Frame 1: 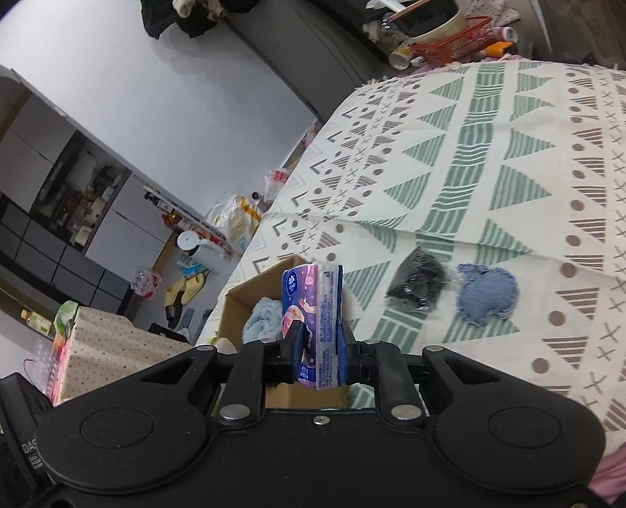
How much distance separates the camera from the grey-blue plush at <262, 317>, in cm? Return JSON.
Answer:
{"result_cm": 37.8}
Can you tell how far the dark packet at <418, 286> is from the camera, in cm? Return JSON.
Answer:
{"result_cm": 27.3}
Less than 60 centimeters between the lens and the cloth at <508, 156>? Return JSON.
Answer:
{"result": true}
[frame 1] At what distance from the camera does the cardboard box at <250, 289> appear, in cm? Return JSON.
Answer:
{"result_cm": 40.3}
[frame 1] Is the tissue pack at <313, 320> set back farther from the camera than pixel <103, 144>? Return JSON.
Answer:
{"result": false}
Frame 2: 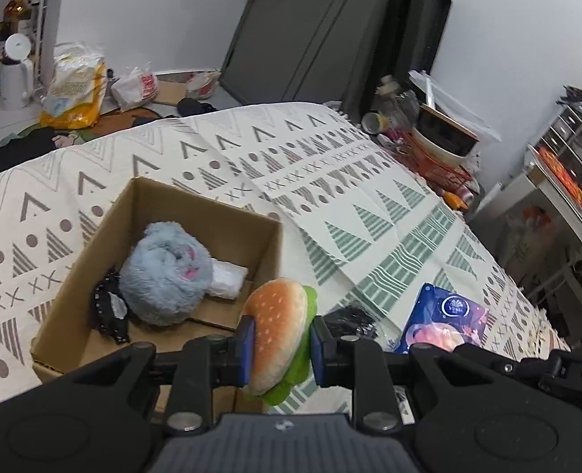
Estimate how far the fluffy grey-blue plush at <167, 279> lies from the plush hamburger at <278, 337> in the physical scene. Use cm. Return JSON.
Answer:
{"result_cm": 16.4}
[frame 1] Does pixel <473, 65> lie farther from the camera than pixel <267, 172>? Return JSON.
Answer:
{"result": false}
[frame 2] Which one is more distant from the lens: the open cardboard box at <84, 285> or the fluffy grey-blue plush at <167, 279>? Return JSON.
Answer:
{"result": "fluffy grey-blue plush"}
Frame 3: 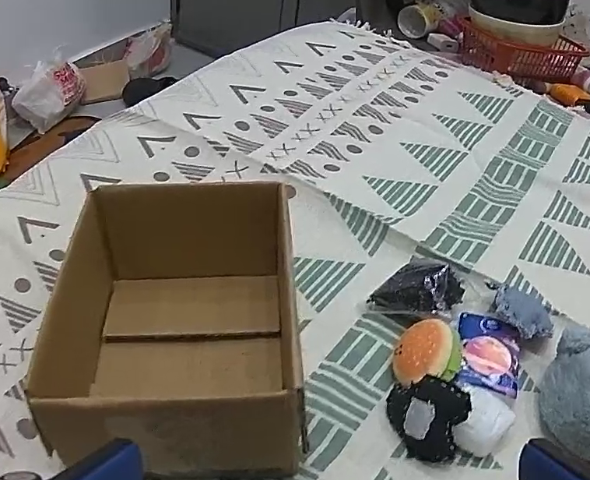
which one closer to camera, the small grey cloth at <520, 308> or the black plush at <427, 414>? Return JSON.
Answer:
{"result": "black plush"}
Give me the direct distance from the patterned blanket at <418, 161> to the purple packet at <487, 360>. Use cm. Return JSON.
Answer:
{"result_cm": 28.5}
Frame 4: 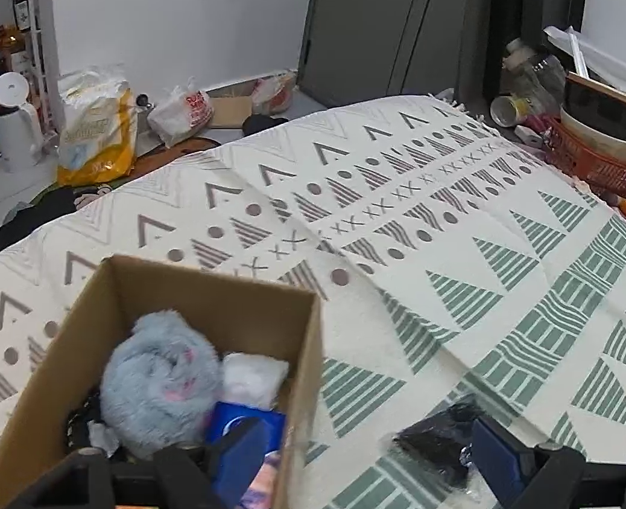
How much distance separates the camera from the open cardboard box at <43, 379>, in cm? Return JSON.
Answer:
{"result_cm": 21.8}
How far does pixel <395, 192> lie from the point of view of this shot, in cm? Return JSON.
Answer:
{"result_cm": 50.5}
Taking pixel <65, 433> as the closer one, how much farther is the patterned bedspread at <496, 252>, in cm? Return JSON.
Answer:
{"result_cm": 21.6}
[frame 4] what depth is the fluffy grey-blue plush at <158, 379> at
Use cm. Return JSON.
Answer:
{"result_cm": 24.8}
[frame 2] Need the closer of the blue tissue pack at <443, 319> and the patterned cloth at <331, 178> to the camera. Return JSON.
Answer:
{"result": "blue tissue pack"}
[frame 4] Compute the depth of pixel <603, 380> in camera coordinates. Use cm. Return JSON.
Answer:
{"result_cm": 33.0}
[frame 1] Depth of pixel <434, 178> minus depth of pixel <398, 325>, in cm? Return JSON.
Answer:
{"result_cm": 7.1}
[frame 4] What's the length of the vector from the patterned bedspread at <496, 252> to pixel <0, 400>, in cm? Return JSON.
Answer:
{"result_cm": 49.4}
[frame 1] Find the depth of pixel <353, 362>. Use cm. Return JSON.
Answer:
{"result_cm": 9.1}
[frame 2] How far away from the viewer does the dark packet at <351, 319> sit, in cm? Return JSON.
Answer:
{"result_cm": 34.0}
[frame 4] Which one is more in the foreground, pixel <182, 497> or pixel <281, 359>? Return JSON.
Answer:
{"result": "pixel <182, 497>"}
